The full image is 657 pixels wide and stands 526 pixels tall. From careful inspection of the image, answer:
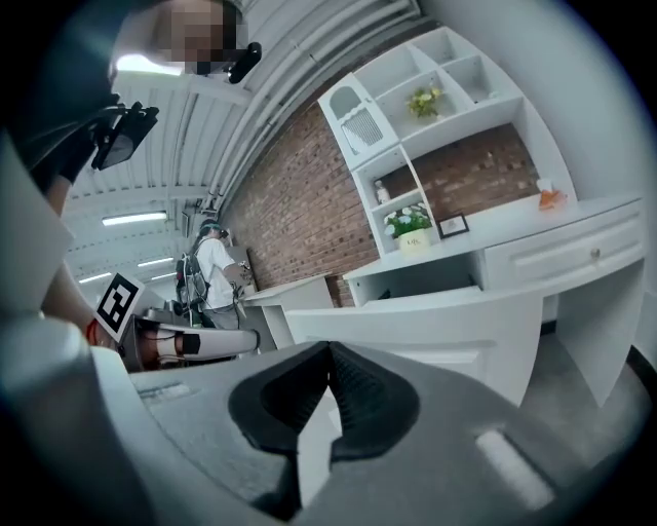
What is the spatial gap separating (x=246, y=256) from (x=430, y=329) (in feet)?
8.331

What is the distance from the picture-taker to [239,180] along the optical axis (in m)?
2.165

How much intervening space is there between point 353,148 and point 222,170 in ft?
6.596

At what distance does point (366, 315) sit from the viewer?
0.630 feet

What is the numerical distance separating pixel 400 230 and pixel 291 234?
1284 millimetres

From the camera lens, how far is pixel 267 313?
3.759 feet

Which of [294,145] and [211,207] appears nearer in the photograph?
[294,145]

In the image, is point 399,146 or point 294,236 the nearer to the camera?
point 399,146

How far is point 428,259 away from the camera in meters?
0.335

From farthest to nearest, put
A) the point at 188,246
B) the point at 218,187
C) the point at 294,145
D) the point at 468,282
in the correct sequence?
the point at 188,246
the point at 218,187
the point at 294,145
the point at 468,282

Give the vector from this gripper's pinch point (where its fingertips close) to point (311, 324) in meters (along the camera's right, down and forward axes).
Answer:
(-0.024, 0.053, 0.158)

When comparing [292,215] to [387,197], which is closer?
[387,197]

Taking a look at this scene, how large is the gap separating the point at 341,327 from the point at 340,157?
131.9 cm

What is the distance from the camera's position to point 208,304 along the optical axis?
39.96 inches

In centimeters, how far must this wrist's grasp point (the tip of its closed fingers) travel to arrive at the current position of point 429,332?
12.7

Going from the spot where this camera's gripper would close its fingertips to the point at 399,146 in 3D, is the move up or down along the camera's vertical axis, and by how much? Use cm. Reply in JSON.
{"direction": "up", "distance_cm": 61.0}

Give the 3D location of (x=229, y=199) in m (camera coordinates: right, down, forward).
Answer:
(-1.911, -1.243, 2.563)

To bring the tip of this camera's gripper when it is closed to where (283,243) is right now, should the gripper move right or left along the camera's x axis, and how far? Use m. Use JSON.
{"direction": "left", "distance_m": 0.511}

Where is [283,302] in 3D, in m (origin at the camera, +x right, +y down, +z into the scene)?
(-0.287, 0.245, 0.954)

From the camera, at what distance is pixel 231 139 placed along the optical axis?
132.5 cm

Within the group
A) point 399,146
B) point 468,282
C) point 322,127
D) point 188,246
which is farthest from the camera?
point 188,246

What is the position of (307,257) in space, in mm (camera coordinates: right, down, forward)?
(-215, -70, 1549)

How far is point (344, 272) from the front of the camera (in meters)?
1.314

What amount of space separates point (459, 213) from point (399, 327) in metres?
0.955

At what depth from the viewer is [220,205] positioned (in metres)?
2.489

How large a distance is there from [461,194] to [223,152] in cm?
293.7

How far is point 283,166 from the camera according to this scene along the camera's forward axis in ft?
4.982
